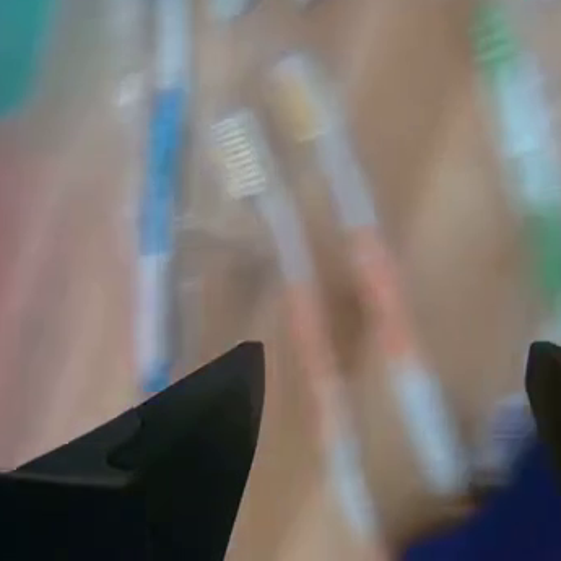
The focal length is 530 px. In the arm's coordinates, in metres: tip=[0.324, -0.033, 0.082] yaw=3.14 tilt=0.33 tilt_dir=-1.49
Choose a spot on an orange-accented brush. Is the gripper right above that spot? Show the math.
Orange-accented brush: pixel (379, 282)
Going straight down, the gripper lands at: (392, 318)
Error right in the image ≈ -0.005 m
Error up in the image ≈ 0.014 m
Image right, in the arm's axes = (cos(yaw), sin(yaw)) = (cos(3.14), sin(3.14)) = (-1.000, 0.002)
Image up, in the arm's axes = (-sin(yaw), cos(yaw)) = (-0.002, -1.000)
Move = error right × image right + error up × image up = -0.005 × (-1.000, 0.002) + 0.014 × (-0.002, -1.000) = (0.005, -0.014) m
Target = tip + move = (0.324, -0.033) + (0.005, -0.014) = (0.329, -0.047) m
Length of the move = √(0.005² + (-0.014)²) = 0.015 m
Lined up (within 0.02 m)? 0.015 < 0.02, so yes
